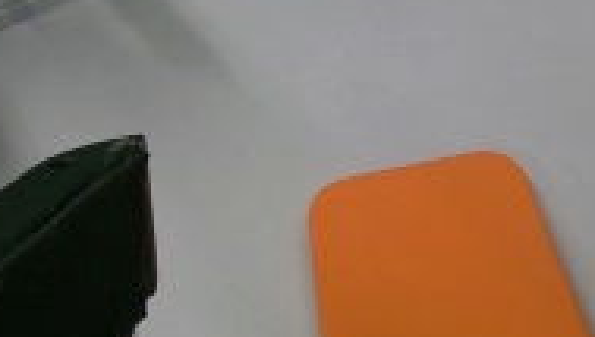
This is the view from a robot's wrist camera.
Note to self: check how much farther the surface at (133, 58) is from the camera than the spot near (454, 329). 0.130 metres.
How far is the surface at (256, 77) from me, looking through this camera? 0.301 metres.
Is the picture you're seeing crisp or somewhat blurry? The picture is somewhat blurry and lacks fine detail.
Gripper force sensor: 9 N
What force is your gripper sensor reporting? My gripper force sensor is reporting 9 N.
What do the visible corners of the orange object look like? The visible corners of the orange object are rounded.
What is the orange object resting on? The orange object is resting on a pale, whitish-grey surface.
